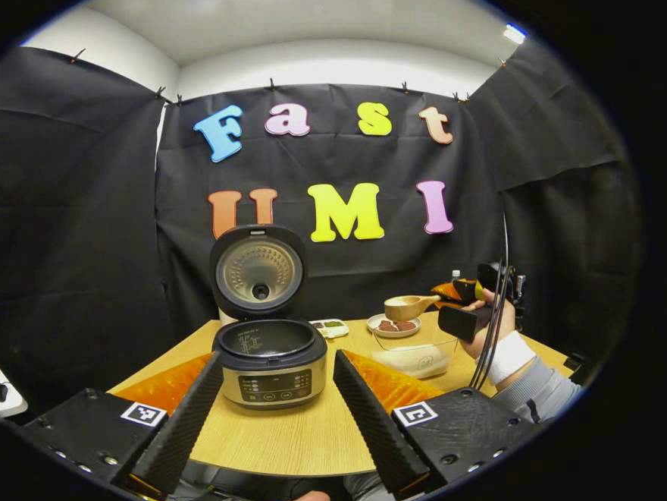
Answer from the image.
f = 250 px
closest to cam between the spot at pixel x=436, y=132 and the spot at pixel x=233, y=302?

The spot at pixel x=233, y=302

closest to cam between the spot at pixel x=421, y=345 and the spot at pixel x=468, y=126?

The spot at pixel x=421, y=345

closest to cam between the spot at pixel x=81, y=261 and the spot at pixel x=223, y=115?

The spot at pixel x=81, y=261

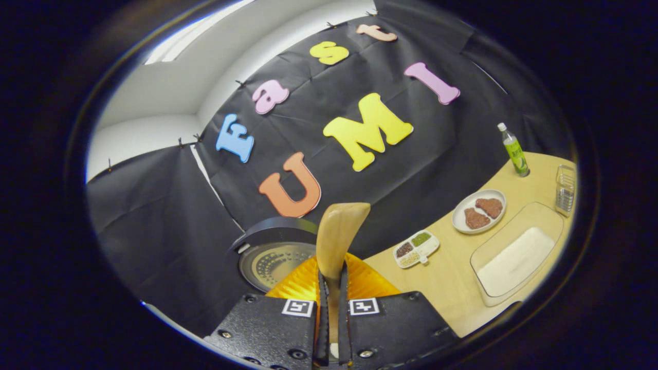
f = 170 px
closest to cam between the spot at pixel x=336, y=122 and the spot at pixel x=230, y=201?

The spot at pixel x=336, y=122

